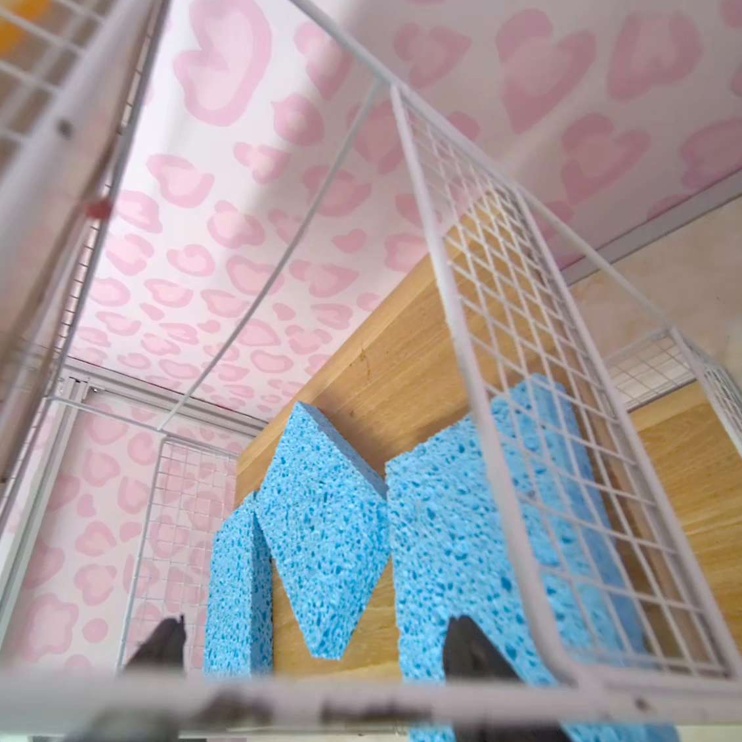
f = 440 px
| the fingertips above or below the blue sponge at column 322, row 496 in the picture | below |
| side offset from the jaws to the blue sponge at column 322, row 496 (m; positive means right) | 0.005 |
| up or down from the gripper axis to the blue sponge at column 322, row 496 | down |
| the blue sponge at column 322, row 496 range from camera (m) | 0.236 |
